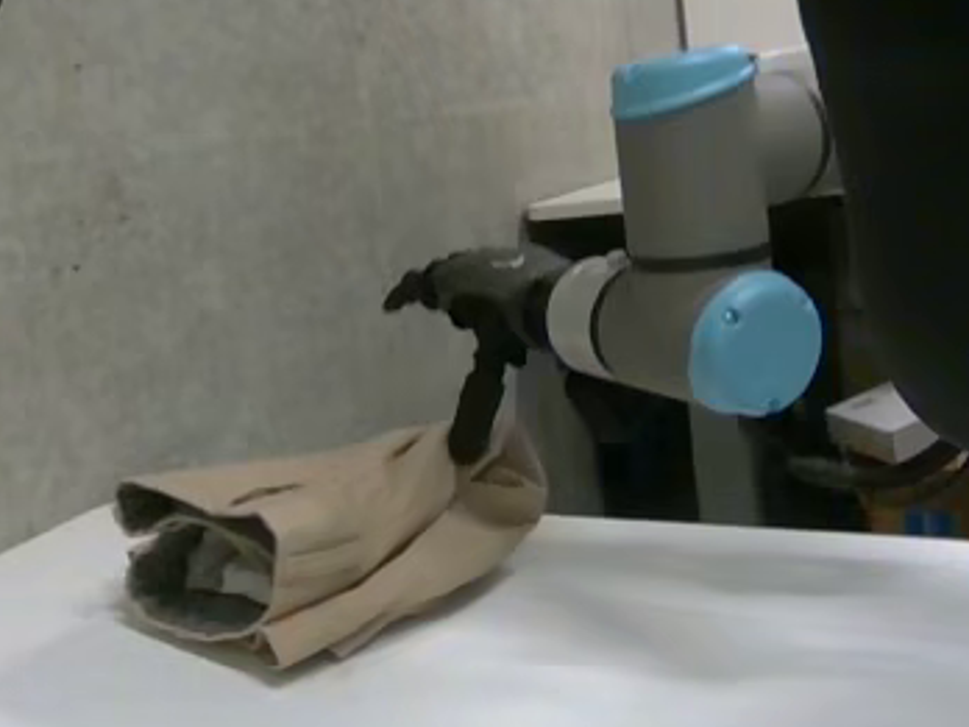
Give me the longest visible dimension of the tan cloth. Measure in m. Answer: 0.260 m
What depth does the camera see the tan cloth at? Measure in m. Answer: 0.564 m
